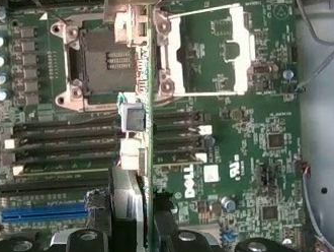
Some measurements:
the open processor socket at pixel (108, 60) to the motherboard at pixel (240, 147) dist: 0.126m.
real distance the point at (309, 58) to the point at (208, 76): 0.089m.
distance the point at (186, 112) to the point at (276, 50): 0.088m.
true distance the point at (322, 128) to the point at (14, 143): 0.257m.
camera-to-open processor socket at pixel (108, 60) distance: 0.306m.
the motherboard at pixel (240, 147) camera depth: 0.334m.
